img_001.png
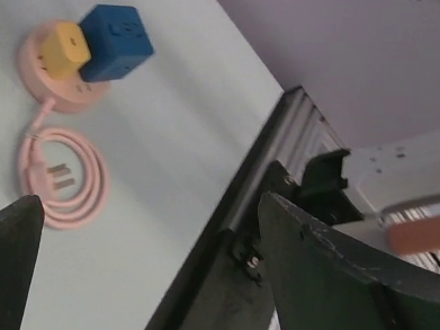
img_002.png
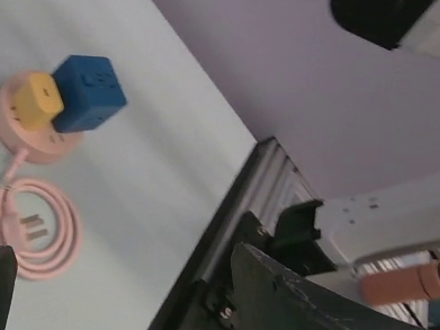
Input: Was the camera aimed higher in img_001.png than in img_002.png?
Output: No.
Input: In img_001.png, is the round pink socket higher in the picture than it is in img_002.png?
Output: Yes.
